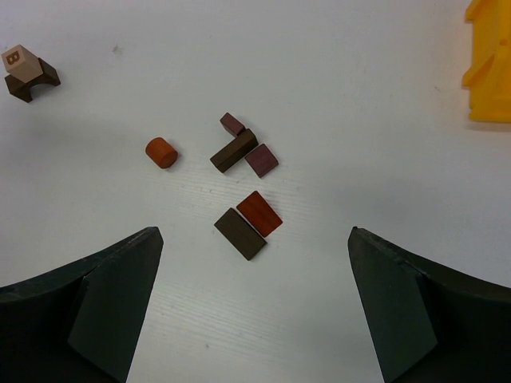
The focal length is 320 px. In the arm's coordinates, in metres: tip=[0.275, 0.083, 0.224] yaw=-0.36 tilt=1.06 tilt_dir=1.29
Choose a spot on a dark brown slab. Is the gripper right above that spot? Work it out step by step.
Dark brown slab: pixel (231, 225)
Where the gripper would land: (282, 246)
Gap right in the image: about -0.057 m
Gap up in the image: about 0.024 m
Image right, in the arm's axes = (cos(yaw), sin(yaw)) = (cos(-0.36), sin(-0.36)) = (0.936, -0.352)
Image up, in the arm's axes = (-sin(yaw), cos(yaw)) = (0.352, 0.936)
Move = gap right * image right + gap up * image up = -0.057 * (0.936, -0.352) + 0.024 * (0.352, 0.936) = (-0.045, 0.043) m
Goal = tip + move = (0.275, 0.083) + (-0.045, 0.043) = (0.230, 0.126) m
Length of the move = sqrt((-0.045)^2 + 0.043^2) = 0.062 m
Lined up (within 0.02 m)? 0.062 >= 0.02, so no
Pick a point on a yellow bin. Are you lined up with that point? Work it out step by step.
Yellow bin: pixel (487, 80)
Where the gripper would land: (282, 246)
Gap right in the image: about 0.216 m
Gap up in the image: about 0.164 m
Image right, in the arm's axes = (cos(yaw), sin(yaw)) = (cos(-0.36), sin(-0.36)) = (0.936, -0.352)
Image up, in the arm's axes = (-sin(yaw), cos(yaw)) = (0.352, 0.936)
Move = gap right * image right + gap up * image up = 0.216 * (0.936, -0.352) + 0.164 * (0.352, 0.936) = (0.260, 0.077) m
Goal = tip + move = (0.275, 0.083) + (0.260, 0.077) = (0.535, 0.160) m
Length of the move = sqrt(0.260^2 + 0.077^2) = 0.271 m
Lined up (within 0.02 m)? 0.271 >= 0.02, so no
